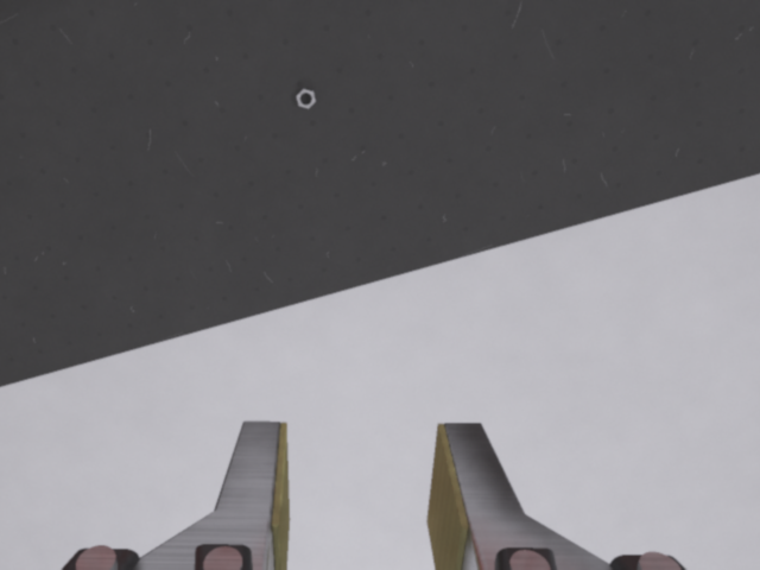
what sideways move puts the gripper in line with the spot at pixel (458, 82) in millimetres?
69 right

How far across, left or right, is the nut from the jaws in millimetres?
18 left

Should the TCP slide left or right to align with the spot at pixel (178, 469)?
left

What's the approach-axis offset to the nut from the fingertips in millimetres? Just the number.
288

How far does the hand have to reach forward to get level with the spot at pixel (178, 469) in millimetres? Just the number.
298

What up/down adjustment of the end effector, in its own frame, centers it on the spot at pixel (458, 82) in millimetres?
7 up

